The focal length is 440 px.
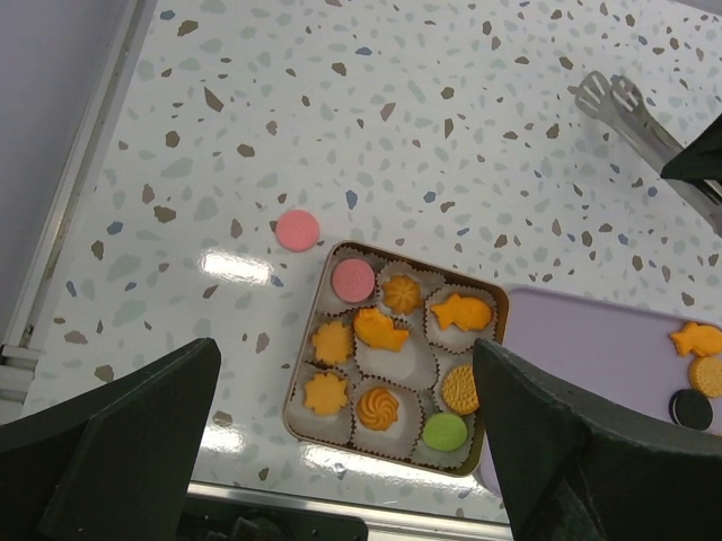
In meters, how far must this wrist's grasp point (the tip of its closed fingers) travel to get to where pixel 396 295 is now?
0.304

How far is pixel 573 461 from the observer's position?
0.081 meters

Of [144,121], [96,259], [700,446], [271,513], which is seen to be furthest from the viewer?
[144,121]

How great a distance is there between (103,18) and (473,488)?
63.6cm

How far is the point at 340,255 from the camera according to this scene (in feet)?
1.477

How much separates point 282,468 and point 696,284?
0.528 m

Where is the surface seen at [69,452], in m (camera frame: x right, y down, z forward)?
(-0.049, 0.029, 0.071)

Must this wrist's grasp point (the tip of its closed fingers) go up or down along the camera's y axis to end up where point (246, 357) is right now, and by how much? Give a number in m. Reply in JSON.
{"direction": "down", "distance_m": 0.058}

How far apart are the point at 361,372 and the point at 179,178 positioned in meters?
0.270

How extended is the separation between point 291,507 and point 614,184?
51.8cm

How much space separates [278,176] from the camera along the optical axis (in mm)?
468

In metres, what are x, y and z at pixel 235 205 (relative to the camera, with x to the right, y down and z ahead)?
(-0.138, -0.071, 0.455)

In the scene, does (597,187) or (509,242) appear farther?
(597,187)

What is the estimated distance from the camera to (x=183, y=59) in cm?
47.4

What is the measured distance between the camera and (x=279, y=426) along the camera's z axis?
0.423 meters

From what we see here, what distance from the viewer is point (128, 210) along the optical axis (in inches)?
17.15

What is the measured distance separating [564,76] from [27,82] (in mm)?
596

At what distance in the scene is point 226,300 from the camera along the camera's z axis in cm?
43.6

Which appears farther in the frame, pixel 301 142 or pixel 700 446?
pixel 301 142

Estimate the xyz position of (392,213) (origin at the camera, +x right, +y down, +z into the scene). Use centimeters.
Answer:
(2.6, -6.6, 48.3)

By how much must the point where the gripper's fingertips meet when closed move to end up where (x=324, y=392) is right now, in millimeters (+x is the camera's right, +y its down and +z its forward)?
(-34, 88, 268)

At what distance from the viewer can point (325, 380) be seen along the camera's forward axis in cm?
41.6

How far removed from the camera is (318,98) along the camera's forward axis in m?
0.493

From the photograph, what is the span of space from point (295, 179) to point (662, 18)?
1.853ft

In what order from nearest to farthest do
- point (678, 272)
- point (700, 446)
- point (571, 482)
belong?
point (700, 446), point (571, 482), point (678, 272)

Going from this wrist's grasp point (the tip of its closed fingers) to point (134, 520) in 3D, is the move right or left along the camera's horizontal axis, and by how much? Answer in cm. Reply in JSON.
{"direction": "left", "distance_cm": 4.2}
